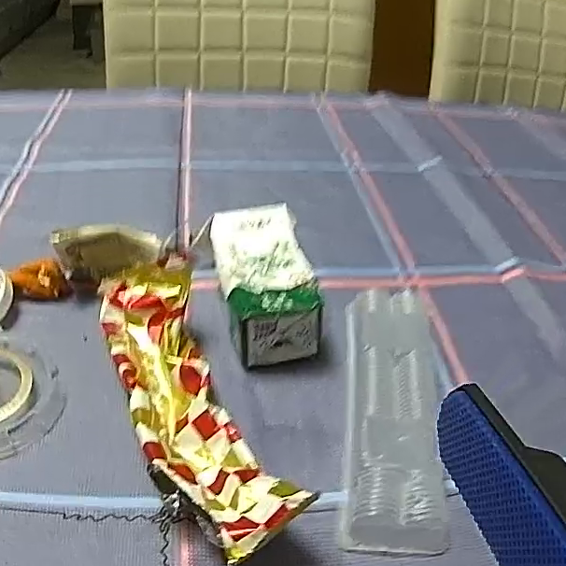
the green-and-white carton at (x=268, y=282) est. width	5.3 centimeters
